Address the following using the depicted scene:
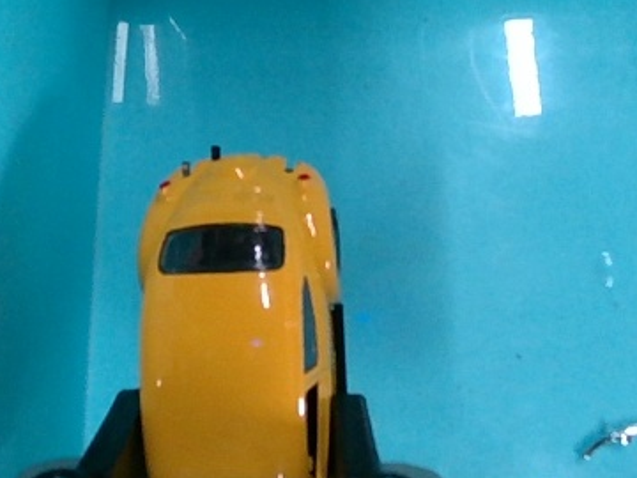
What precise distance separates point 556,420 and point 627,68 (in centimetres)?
10.1

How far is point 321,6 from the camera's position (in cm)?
20.6

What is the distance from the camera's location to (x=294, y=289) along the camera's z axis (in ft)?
0.45

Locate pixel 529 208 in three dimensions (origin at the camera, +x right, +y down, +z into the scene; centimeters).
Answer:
(6.0, -0.9, 19.6)

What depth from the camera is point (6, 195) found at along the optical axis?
160mm

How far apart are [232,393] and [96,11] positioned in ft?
0.43

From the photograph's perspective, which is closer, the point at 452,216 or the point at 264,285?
the point at 264,285

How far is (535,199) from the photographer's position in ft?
0.64

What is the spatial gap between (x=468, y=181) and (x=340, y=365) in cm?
6.5

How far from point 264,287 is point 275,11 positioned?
4.20 inches

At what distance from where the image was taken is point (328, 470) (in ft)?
0.47

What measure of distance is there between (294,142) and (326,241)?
0.06 metres

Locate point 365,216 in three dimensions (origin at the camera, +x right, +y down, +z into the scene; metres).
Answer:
(0.013, -0.007, 0.200)

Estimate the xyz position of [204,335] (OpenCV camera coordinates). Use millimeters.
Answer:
(-22, 19, 135)

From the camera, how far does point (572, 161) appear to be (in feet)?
0.64

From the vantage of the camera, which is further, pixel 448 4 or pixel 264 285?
pixel 448 4

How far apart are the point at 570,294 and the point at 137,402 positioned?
119 millimetres

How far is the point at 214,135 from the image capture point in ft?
0.67

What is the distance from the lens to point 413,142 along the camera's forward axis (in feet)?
0.66

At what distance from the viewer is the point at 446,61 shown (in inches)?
7.91
